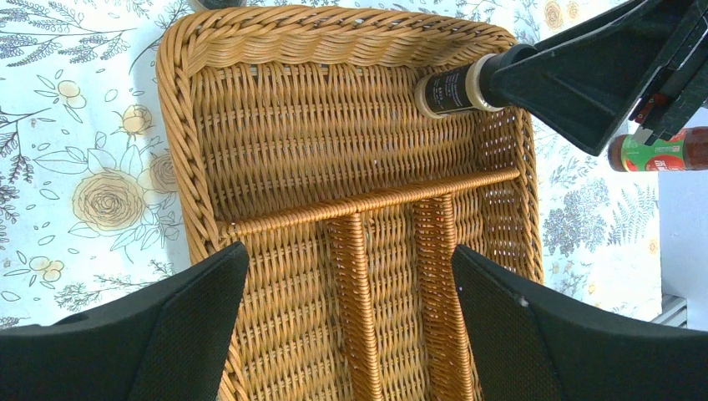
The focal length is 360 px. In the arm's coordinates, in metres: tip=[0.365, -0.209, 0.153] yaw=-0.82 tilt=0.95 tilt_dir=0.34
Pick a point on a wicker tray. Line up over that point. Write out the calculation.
Wicker tray: pixel (350, 184)
Spot straight below the gripper: (286, 231)
Offset right in the image ≈ 0.073 m
Offset up in the image ≈ 0.032 m
Image right, in the arm's axes = (cos(yaw), sin(yaw)) = (cos(-0.82), sin(-0.82)) = (0.682, -0.731)
Image up, in the arm's axes = (-sin(yaw), cos(yaw)) = (0.731, 0.682)
Move = offset right * image right + offset up * image up = 0.073 * (0.682, -0.731) + 0.032 * (0.731, 0.682) = (0.073, -0.032) m
Target = tip + move = (0.365, -0.209) + (0.073, -0.032) = (0.438, -0.241) m
Distance to move = sqrt(0.073^2 + (-0.032)^2) = 0.080 m
Already lined up (within 0.02 m)? 0.080 >= 0.02, so no
